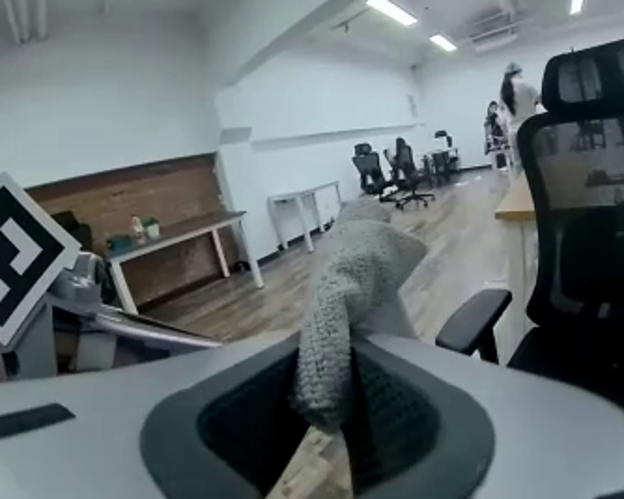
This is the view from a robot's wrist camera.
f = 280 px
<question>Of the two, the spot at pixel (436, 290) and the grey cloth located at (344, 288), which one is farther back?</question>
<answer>The spot at pixel (436, 290).</answer>
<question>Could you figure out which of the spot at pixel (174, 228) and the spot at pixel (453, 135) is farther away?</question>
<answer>The spot at pixel (453, 135).</answer>
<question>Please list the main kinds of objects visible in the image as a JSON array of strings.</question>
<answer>["grey cloth", "gripper", "office chairs", "tables", "black-and-white marker", "potted plant", "bottle", "ceiling lights", "people"]</answer>
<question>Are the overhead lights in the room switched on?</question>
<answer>Yes, they are on.</answer>
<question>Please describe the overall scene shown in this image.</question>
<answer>The image shows a spacious office-like room with white walls and a wood-look floor, furnished with tables and black office chairs. In the foreground, a gripper with dark jaws holds a piece of grey textured cloth. People are visible in the far background.</answer>
